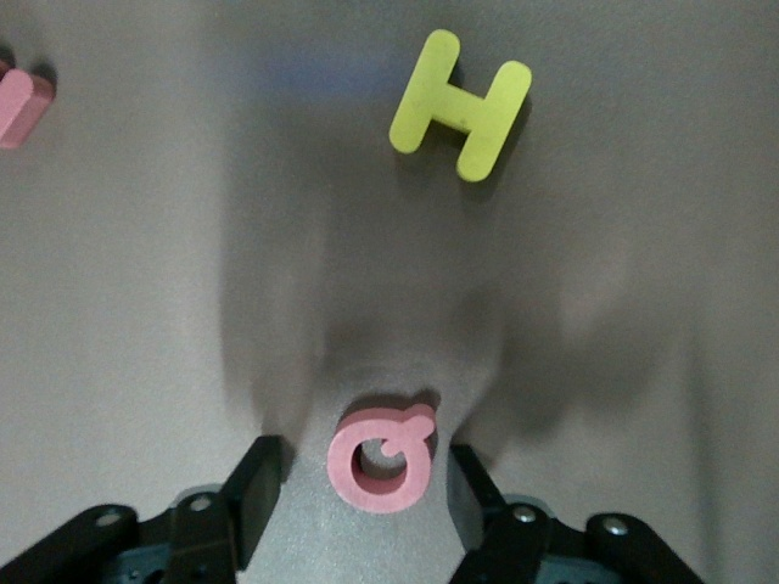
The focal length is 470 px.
- grip width for the pink letter located at (402, 431): 3 cm
- measured depth of the pink letter located at (402, 431): 14 cm
